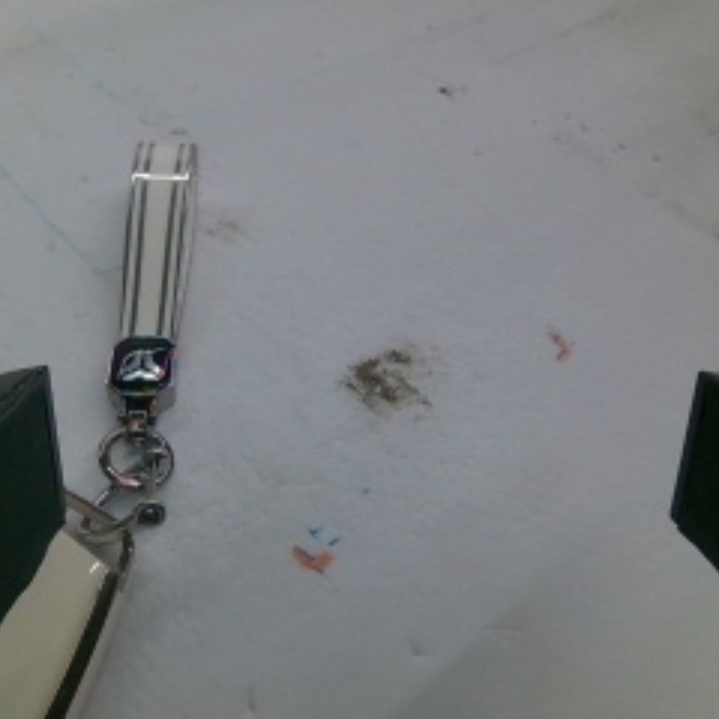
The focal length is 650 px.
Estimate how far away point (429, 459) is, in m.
0.163
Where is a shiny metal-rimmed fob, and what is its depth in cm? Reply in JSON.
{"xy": [136, 456], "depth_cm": 15.3}
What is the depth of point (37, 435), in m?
0.089
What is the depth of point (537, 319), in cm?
19.6
